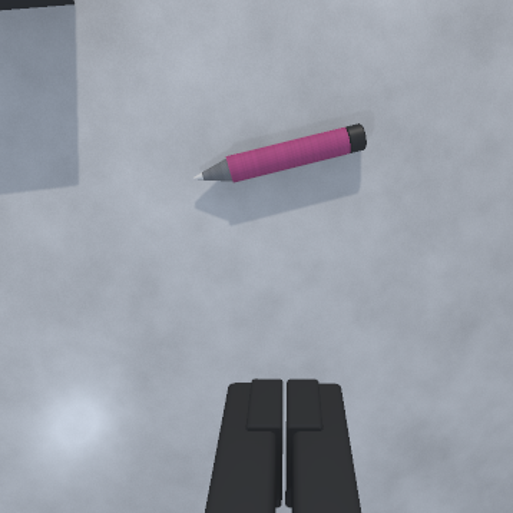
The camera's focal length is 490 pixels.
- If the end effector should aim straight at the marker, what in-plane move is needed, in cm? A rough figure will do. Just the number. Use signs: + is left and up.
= (0, 3)
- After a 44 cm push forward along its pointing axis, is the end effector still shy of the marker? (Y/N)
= N.
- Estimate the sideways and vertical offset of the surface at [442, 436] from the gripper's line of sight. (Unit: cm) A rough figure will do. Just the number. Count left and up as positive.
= (-11, -16)
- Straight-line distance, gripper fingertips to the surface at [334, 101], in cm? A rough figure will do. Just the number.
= 21
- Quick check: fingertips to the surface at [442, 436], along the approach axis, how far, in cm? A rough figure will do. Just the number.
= 17
